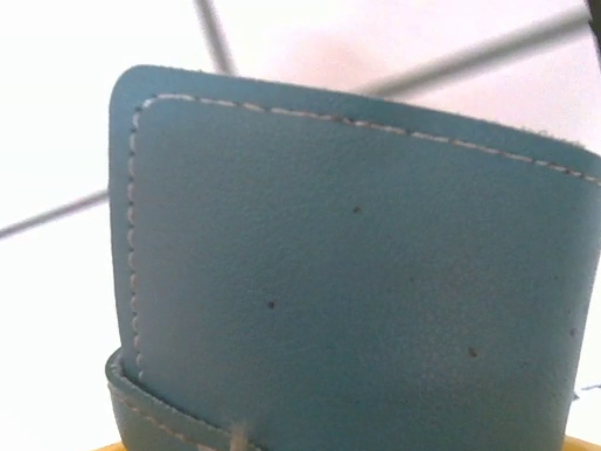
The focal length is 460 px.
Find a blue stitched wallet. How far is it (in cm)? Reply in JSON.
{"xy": [363, 314], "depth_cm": 5.2}
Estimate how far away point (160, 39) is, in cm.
13.3
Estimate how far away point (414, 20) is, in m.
0.124
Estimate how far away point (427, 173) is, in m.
0.049
